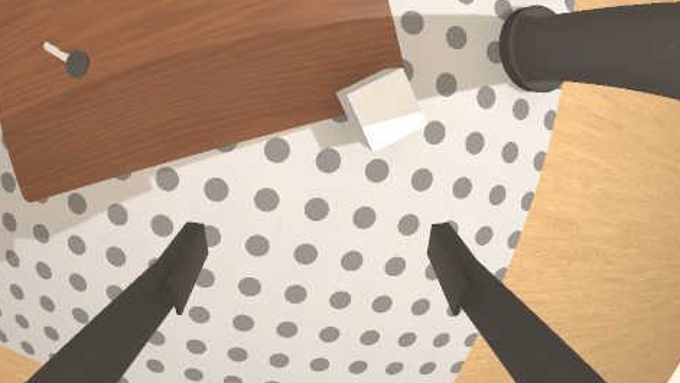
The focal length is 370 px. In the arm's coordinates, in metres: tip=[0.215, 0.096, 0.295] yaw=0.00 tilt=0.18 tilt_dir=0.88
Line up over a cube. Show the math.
Cube: pixel (381, 109)
Going straight down, the gripper lands at: (291, 143)
Offset right in the image: about 0.066 m
Offset up in the image: about 0.034 m
Image right, in the arm's axes = (cos(yaw), sin(yaw)) = (cos(0.00), sin(0.00)) = (1.000, 0.000)
Image up, in the arm's axes = (-sin(yaw), cos(yaw)) = (0.000, 1.000)
Move = offset right * image right + offset up * image up = 0.066 * (1.000, 0.000) + 0.034 * (0.000, 1.000) = (0.066, 0.034) m
Target = tip + move = (0.215, 0.096) + (0.066, 0.034) = (0.281, 0.130) m
Length of the move = sqrt(0.066^2 + 0.034^2) = 0.074 m
Lined up before the move (within 0.02 m)? 0.074 >= 0.02, so no
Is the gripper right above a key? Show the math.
Key: pixel (71, 59)
Going straight down, the gripper lands at: (291, 143)
Offset right in the image: about -0.206 m
Offset up in the image: about 0.083 m
Image right, in the arm's axes = (cos(yaw), sin(yaw)) = (cos(0.00), sin(0.00)) = (1.000, 0.000)
Image up, in the arm's axes = (-sin(yaw), cos(yaw)) = (0.000, 1.000)
Move = offset right * image right + offset up * image up = -0.206 * (1.000, 0.000) + 0.083 * (0.000, 1.000) = (-0.206, 0.083) m
Target = tip + move = (0.215, 0.096) + (-0.206, 0.083) = (0.009, 0.179) m
Length of the move = sqrt((-0.206)^2 + 0.083^2) = 0.222 m
Lined up (within 0.02 m)? 0.222 >= 0.02, so no
